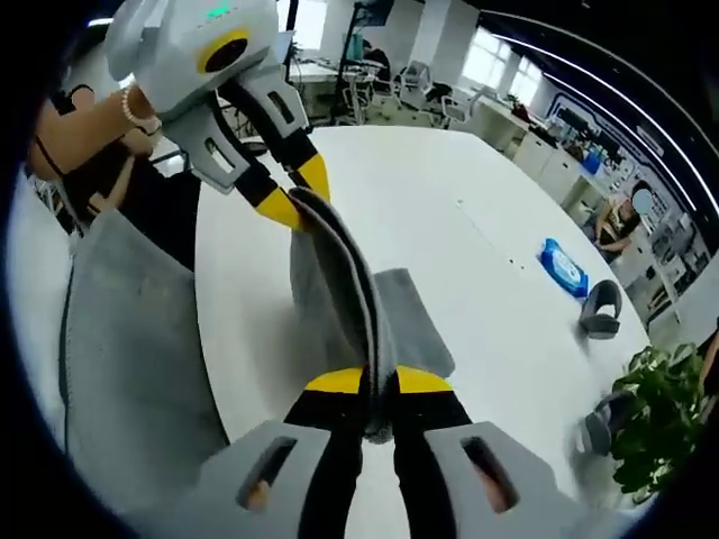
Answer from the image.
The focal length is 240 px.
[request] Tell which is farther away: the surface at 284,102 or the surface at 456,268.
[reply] the surface at 456,268
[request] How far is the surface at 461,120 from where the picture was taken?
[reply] 2269 millimetres
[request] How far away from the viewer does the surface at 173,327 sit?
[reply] 245 millimetres
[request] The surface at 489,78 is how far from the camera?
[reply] 3526 millimetres
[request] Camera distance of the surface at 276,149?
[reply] 145 millimetres
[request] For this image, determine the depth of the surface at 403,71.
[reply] 3041 millimetres
